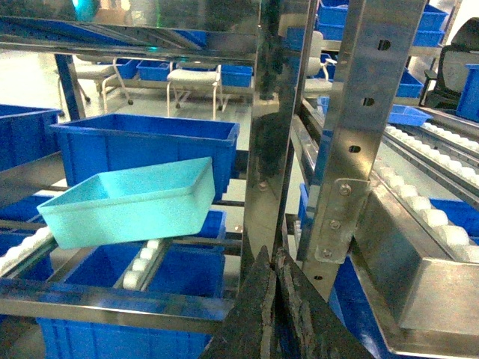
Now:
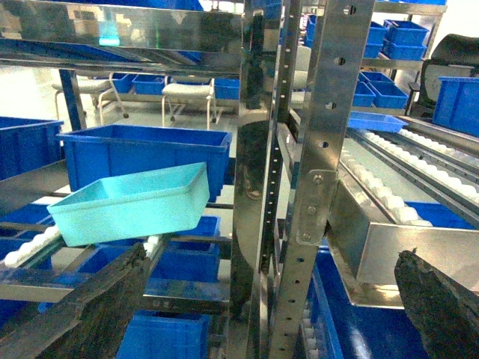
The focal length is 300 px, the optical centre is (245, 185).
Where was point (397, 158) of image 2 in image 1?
[424, 158]
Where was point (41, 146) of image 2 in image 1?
[37, 137]
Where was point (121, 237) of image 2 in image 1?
[118, 241]
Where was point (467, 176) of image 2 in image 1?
out of view
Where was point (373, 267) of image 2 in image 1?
[420, 310]
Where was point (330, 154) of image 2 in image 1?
[362, 160]
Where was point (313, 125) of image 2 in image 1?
[344, 125]
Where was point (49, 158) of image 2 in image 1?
[45, 150]
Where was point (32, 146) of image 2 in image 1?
[28, 136]
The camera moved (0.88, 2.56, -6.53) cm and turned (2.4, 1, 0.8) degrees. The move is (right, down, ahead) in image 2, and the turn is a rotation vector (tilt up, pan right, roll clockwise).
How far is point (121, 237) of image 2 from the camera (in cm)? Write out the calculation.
Match in image 1: (118, 241)
Lens distortion: small
Without the rotation = (118, 241) rotated by (-2.4, -1, -0.8) degrees = (112, 256)
Shift in y = 256 - 237 = 19 px
Pixels from centre = 256 - 185 = 71 px
Depth = (focal length · move down - pixels from centre · move ahead) / shift = (300 · 2.56 - 71 · (-6.53)) / 19 = (768 - (-463.63)) / 19 = 1231.63 / 19 = 64.8 cm
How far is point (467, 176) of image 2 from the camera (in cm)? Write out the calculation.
Match in image 1: out of view, so can't triangulate
Estimated depth ≈ 62.1 cm
